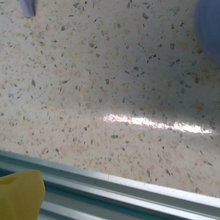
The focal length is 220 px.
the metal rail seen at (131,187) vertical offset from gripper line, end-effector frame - 5.3 cm down
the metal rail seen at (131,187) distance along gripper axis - 4.4 cm
